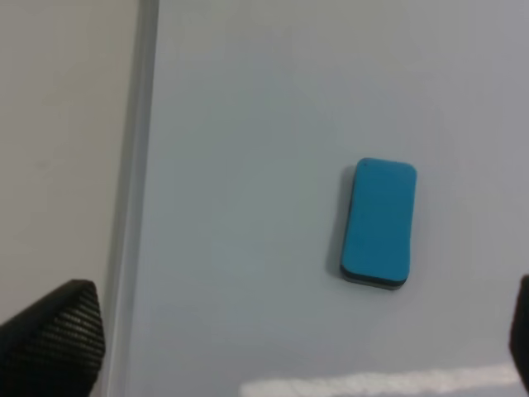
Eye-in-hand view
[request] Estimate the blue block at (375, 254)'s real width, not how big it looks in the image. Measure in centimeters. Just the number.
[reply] 4.7
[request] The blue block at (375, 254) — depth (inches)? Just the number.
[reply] 14.8
